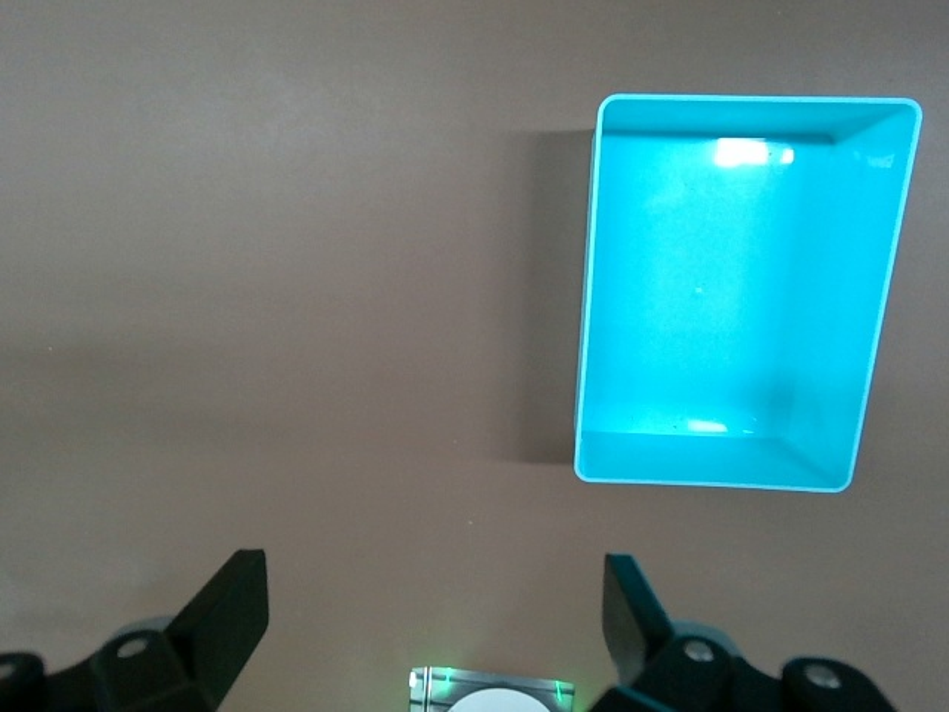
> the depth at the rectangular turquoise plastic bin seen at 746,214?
Approximately 0.542 meters
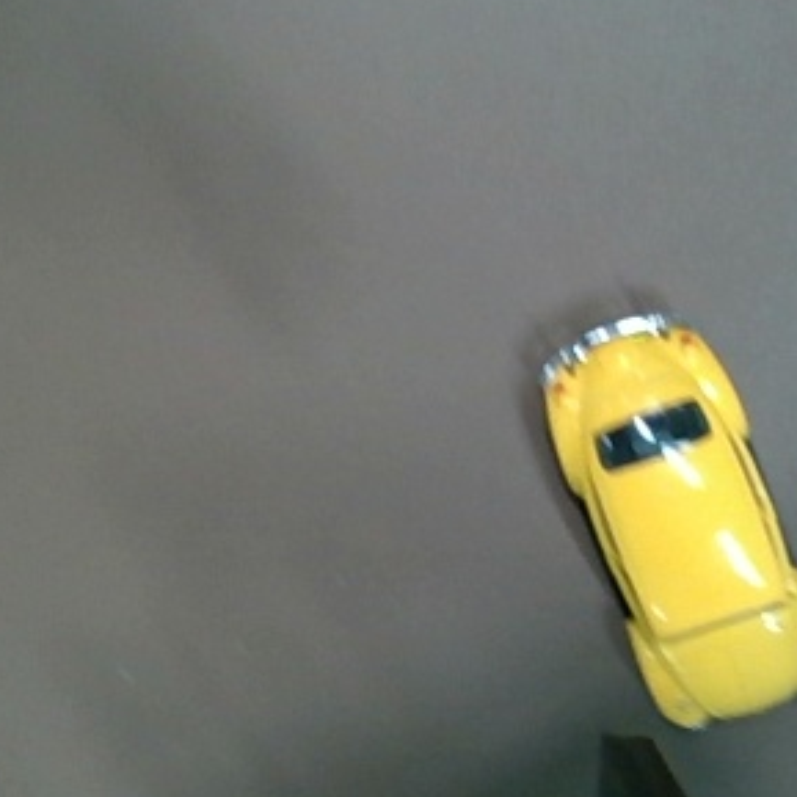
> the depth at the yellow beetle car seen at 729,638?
Approximately 0.262 meters
